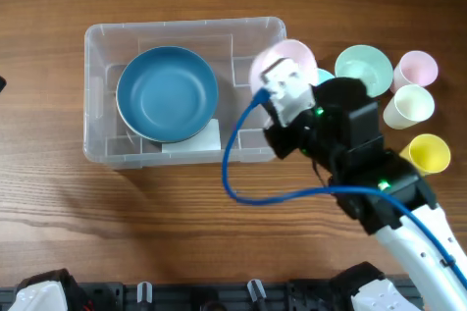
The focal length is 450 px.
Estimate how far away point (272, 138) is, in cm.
61.9
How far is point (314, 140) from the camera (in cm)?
57.8
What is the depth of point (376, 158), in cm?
53.2
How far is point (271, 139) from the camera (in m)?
0.619
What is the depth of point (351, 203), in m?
0.494
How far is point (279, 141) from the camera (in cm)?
62.8
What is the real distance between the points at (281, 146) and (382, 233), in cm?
19.0
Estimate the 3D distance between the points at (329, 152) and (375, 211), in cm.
10.0
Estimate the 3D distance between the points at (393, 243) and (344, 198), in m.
0.068
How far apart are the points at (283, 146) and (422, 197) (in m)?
0.203
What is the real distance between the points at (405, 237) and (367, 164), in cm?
10.0
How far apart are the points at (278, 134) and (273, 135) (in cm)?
0.8
